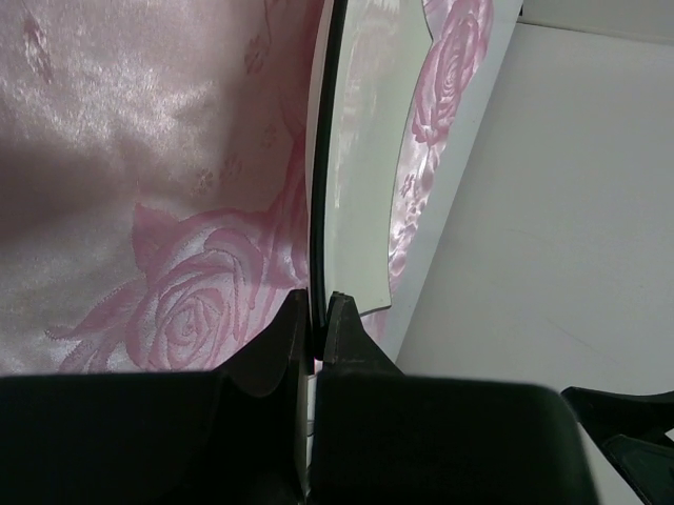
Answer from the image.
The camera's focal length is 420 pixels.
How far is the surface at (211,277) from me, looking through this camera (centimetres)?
18.6

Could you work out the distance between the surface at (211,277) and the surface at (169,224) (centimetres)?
4.0

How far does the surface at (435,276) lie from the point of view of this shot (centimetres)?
76.9

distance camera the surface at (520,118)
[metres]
0.718

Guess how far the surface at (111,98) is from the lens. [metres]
0.115

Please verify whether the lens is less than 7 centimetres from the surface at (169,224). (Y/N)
N

